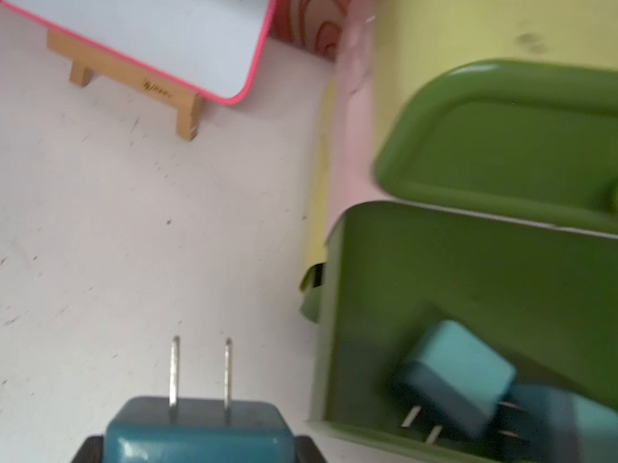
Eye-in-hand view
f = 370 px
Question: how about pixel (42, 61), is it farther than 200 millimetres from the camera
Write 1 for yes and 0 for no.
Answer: 1

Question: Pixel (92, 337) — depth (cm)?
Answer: Close to 26.6 centimetres.

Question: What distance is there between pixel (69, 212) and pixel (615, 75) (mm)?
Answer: Roughly 362 millimetres.

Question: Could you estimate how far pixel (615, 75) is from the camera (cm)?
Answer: Pixel (615, 75) sits about 15.3 centimetres away.

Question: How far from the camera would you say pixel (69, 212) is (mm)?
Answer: Maybe 314 millimetres.

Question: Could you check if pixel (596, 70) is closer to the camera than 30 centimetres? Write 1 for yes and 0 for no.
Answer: 1

